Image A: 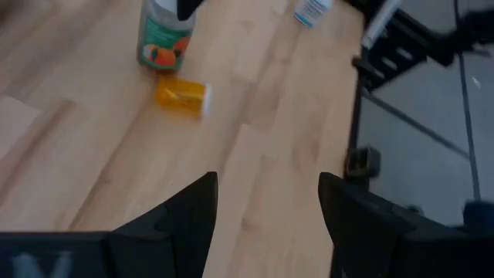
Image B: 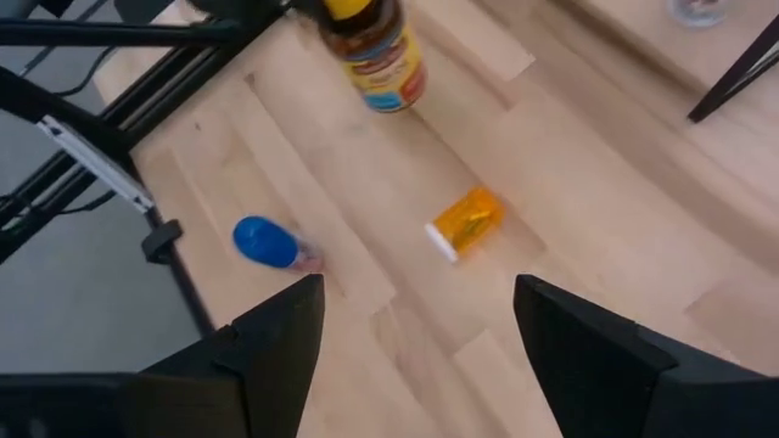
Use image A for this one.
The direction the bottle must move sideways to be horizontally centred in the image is right.
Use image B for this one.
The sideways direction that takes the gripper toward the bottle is left.
